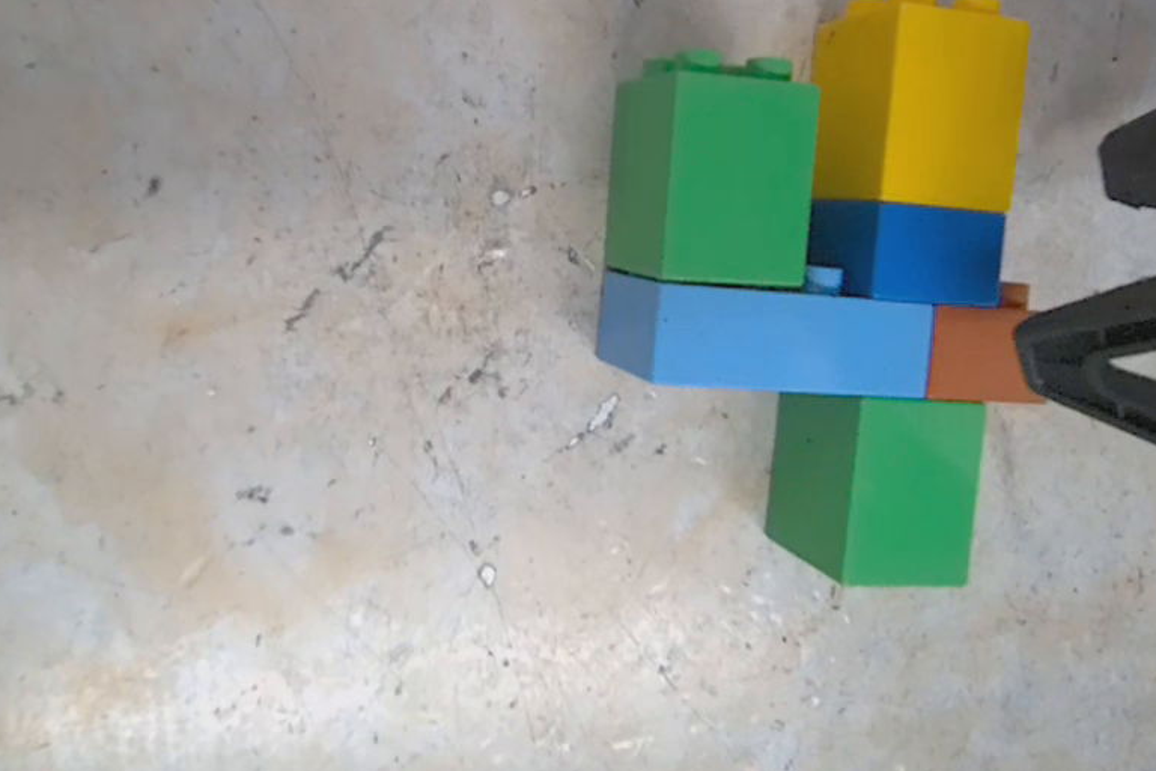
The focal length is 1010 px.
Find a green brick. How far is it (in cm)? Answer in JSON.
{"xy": [872, 481], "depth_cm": 20.5}
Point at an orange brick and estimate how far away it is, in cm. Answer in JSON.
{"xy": [973, 356], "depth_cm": 20.4}
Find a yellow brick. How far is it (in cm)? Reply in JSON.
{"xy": [923, 73], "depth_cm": 19.8}
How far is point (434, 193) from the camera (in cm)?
21.5
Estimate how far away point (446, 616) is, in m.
0.222
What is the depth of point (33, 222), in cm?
19.7
